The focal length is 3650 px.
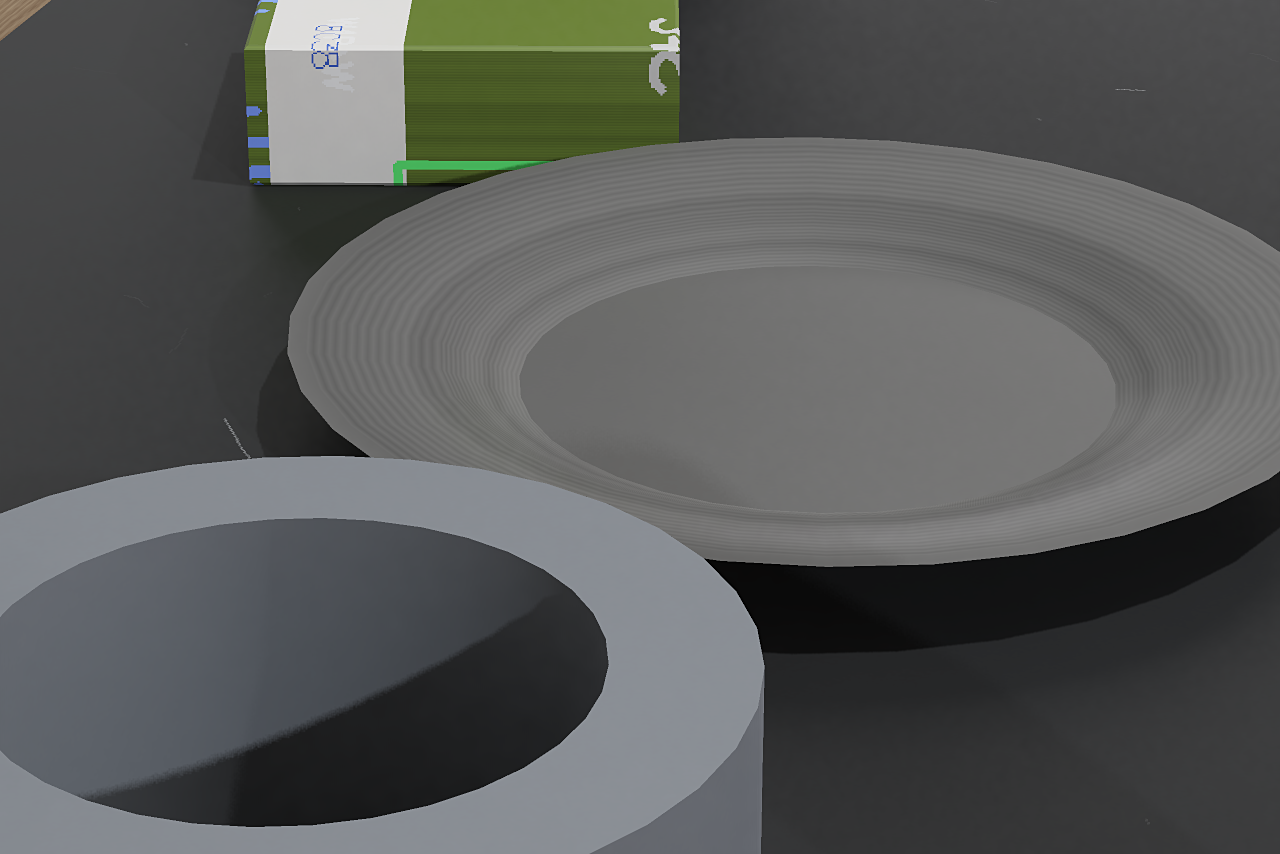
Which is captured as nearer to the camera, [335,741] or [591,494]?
[335,741]

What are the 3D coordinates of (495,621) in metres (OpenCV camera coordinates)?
(-0.018, 0.025, 0.466)

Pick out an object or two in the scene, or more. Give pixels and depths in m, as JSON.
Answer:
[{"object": "box", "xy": [453, 87], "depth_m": 0.698}]

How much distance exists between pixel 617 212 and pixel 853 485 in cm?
10.6

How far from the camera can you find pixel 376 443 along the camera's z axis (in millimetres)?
568

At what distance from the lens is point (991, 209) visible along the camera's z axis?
0.667 meters

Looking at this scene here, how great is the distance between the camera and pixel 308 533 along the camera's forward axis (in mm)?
470

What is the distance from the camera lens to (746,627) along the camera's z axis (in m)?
0.443

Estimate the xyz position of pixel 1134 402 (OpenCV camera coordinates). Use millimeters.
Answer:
(82, -4, 604)

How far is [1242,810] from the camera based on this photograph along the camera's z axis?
497mm

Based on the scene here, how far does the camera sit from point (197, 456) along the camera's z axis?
597 mm

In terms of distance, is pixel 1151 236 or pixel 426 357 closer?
pixel 426 357

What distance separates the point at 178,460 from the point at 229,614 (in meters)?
0.126

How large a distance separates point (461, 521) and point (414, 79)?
243mm

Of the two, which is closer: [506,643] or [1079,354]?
[506,643]

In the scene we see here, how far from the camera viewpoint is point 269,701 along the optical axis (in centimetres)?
48.0

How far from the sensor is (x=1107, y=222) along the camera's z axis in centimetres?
65.8

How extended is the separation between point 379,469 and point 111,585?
41mm
